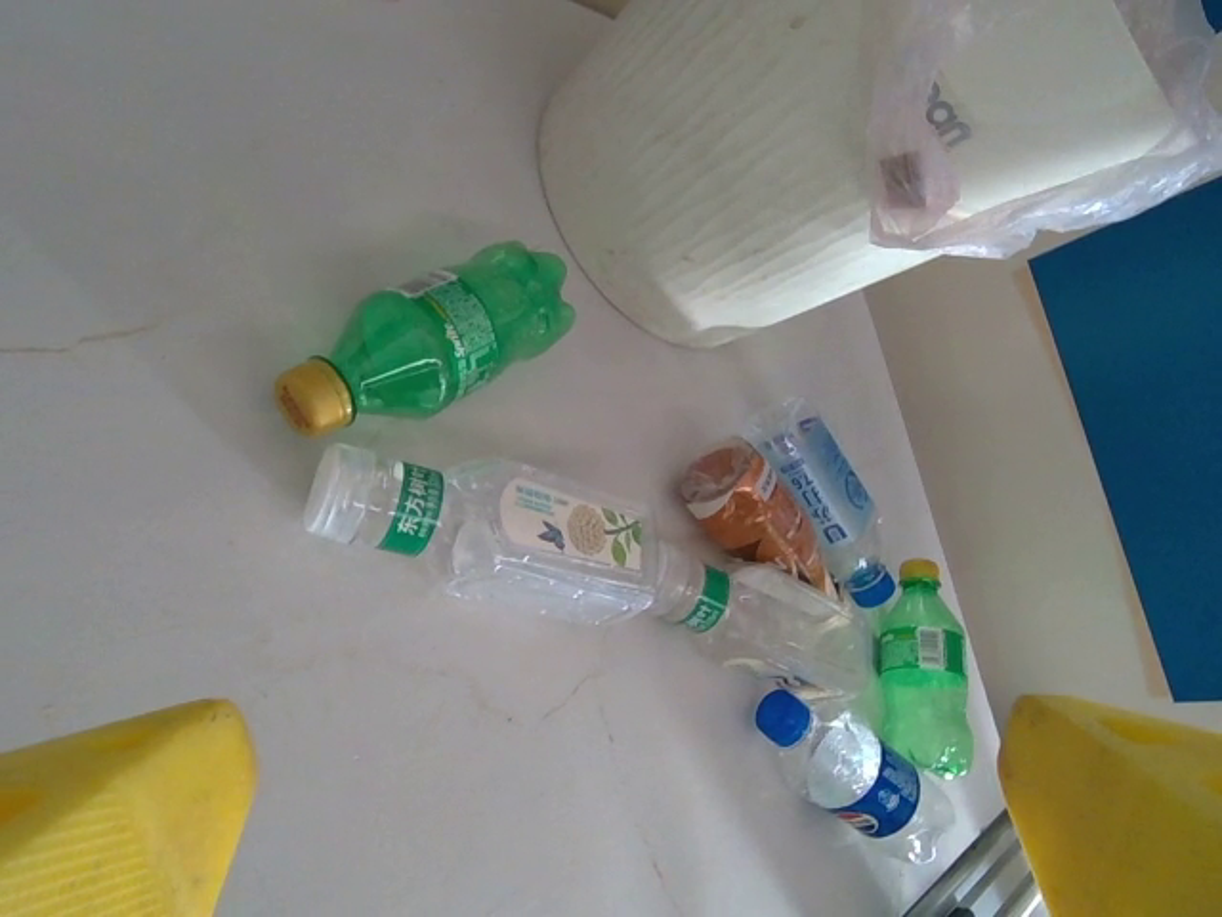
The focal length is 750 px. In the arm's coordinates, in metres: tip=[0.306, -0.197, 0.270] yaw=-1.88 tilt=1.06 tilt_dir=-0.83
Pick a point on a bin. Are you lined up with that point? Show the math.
Bin: at (764, 191)
Where the gripper would land if lowered vertically: (163, 767)
Error right in the image ≈ 0.191 m
Error up in the image ≈ 0.274 m
Image right, in the arm's axes = (cos(yaw), sin(yaw)) = (cos(-1.88), sin(-1.88)) = (-0.304, -0.953)
Image up, in the arm's axes = (-sin(yaw), cos(yaw)) = (0.953, -0.304)
Move = error right * image right + error up * image up = 0.191 * (-0.304, -0.953) + 0.274 * (0.953, -0.304) = (0.203, -0.265) m
New position = tip + move = (0.306, -0.197) + (0.203, -0.265) = (0.509, -0.462) m
Length of the move = sqrt(0.203^2 + (-0.265)^2) = 0.334 m
Lined up (within 0.02 m)? 0.334 >= 0.02, so no
